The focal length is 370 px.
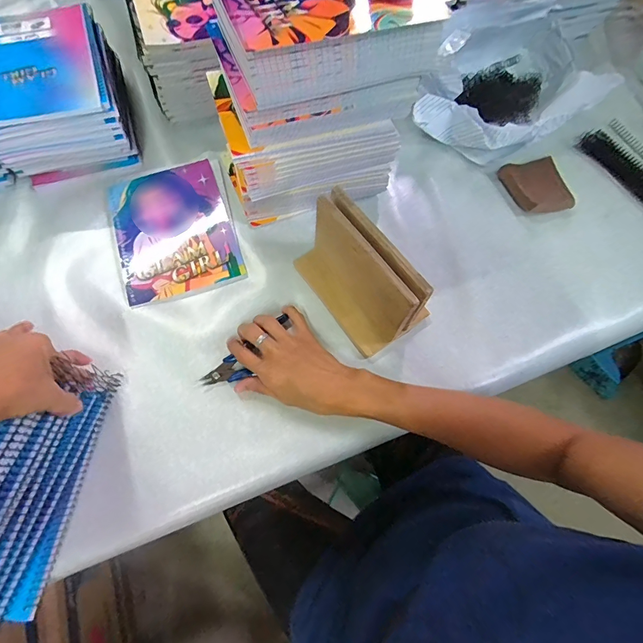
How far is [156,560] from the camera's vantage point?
1043 millimetres

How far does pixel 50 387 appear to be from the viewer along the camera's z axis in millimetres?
299

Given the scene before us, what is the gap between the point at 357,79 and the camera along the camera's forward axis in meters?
0.37

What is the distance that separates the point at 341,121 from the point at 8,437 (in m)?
0.44

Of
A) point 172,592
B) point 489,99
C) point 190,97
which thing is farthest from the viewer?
point 172,592

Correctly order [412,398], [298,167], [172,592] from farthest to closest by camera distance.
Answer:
[172,592], [298,167], [412,398]

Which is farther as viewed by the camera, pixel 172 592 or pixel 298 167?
pixel 172 592

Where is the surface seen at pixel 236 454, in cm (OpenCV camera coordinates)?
(-8.9, 14.0, 38.9)

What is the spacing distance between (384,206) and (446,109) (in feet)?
0.61

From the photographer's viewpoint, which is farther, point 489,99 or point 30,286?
point 489,99

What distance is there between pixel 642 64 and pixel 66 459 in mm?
1061

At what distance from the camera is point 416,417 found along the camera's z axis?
0.36 metres

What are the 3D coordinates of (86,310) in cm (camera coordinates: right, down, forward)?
(-28.5, -1.4, 44.5)

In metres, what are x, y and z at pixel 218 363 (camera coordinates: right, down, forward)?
(-0.118, 0.048, 0.423)

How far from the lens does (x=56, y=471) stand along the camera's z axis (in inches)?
13.57

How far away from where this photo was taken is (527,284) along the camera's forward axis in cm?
49.1

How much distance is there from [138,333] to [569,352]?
0.53 meters

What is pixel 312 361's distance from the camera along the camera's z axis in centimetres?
38.3

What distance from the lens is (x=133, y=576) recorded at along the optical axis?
1.00 metres

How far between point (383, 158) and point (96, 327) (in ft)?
1.35

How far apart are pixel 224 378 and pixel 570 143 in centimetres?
65.3

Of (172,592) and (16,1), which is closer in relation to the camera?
(16,1)

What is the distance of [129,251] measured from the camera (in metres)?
0.48
